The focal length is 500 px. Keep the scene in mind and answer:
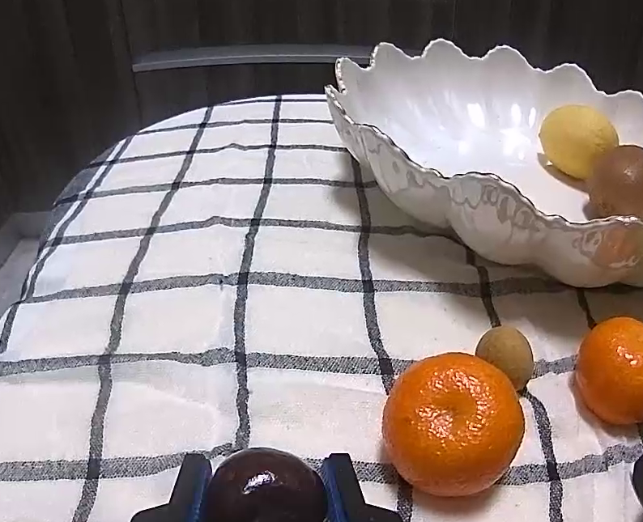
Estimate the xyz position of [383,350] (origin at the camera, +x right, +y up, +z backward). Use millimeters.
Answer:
(27, -38, -212)

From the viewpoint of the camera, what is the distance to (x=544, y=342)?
22.2 centimetres

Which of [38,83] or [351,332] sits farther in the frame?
[38,83]

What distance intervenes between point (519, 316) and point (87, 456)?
0.206m

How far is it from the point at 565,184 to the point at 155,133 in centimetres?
32.8

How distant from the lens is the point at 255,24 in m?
0.824

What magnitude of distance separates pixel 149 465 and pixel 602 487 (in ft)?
0.572

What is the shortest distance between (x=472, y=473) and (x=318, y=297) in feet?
0.393

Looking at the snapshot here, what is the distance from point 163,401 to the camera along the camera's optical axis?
0.602 feet

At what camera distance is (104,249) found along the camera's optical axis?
0.266 m

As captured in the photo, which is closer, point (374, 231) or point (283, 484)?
point (283, 484)

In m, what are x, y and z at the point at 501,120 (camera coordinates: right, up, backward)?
(0.154, 0.123, -0.397)

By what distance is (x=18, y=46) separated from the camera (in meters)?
0.802

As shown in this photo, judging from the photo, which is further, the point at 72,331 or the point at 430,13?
the point at 430,13

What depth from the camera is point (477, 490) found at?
14.4 cm

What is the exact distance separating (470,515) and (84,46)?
980 mm

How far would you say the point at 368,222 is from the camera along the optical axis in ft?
0.962

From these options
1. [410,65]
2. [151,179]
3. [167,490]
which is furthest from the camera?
[410,65]

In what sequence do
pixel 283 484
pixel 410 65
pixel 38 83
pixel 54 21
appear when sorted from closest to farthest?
pixel 283 484 < pixel 410 65 < pixel 54 21 < pixel 38 83

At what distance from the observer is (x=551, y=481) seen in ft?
0.529

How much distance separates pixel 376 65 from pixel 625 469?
1.024ft

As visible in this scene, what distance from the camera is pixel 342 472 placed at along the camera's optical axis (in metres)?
0.104

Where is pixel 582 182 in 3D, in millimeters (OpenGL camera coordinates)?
(197, 65, -338)
